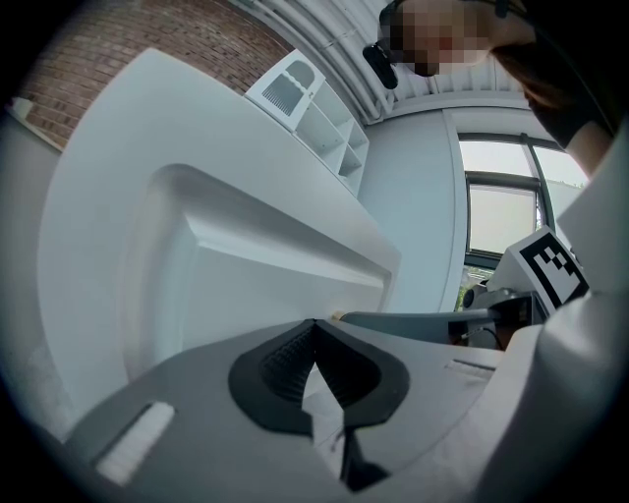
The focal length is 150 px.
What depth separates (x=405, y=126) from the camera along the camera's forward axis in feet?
4.387

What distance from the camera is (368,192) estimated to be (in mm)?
1451

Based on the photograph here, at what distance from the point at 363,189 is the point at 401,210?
49.8 centimetres

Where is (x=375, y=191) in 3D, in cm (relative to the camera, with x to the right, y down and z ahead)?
(63.0, -59.8, 139.3)

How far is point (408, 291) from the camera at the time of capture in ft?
3.284

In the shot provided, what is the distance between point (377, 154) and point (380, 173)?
0.309 metres

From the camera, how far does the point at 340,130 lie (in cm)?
103.9

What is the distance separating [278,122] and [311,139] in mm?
511

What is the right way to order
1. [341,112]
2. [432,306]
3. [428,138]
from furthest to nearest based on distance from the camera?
1. [428,138]
2. [341,112]
3. [432,306]

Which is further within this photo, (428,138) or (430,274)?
(428,138)

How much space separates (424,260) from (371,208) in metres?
0.689

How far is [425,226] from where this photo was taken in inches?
40.78

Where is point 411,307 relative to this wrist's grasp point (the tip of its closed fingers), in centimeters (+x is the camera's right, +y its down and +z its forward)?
(71.7, 37.5, 84.5)

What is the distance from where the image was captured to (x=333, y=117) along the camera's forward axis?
3.324 feet

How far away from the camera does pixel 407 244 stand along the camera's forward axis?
3.598 ft

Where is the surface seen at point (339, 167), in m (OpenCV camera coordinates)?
(0.178, -0.575, 0.953)

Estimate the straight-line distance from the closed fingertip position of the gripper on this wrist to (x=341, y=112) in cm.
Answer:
147.1

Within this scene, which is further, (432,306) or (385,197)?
(385,197)

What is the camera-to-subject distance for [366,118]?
1439mm

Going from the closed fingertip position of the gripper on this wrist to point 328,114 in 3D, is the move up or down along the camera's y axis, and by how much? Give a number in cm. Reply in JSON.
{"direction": "up", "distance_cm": 119.5}

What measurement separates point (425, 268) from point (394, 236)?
365mm

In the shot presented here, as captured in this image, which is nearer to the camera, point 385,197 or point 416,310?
point 416,310

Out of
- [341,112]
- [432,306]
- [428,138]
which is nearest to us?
[432,306]

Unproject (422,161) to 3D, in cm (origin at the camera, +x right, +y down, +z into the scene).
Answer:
(106.2, -86.8, 114.6)

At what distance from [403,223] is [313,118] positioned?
3.521ft

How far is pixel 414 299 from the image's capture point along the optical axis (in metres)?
0.957
